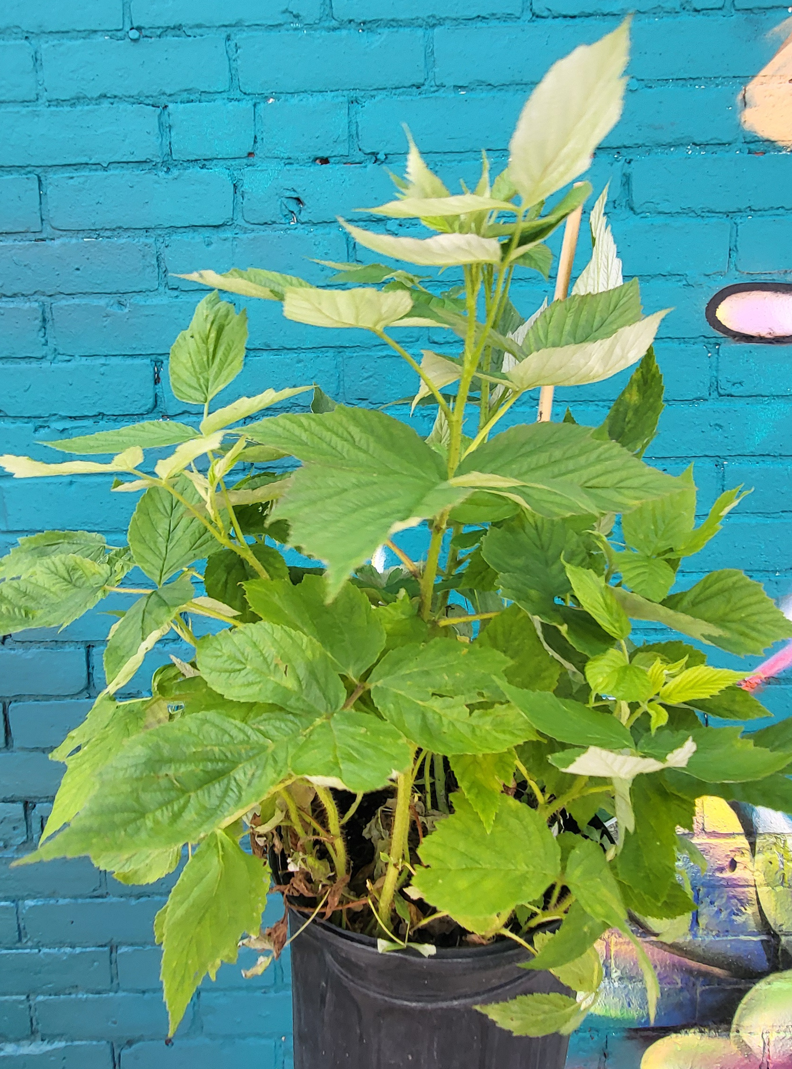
Which is at a greater distance from the camera, the painted brick at column 330, row 60 or the point at column 421, row 714?
A. the painted brick at column 330, row 60 B. the point at column 421, row 714
=> A. the painted brick at column 330, row 60
What is the distance between the painted brick at column 330, row 60 and the point at column 497, row 142, measured point to point?
A. 0.22 m B. 0.33 m
=> A. 0.22 m
How far is the point at column 789, row 15 from me, looking through this camera?
A. 0.76 m B. 1.15 m C. 2.58 m D. 1.72 m
=> B. 1.15 m
What distance is the point at column 437, row 121 from the camera at?
A. 1.18 m B. 1.79 m C. 2.72 m
=> A. 1.18 m
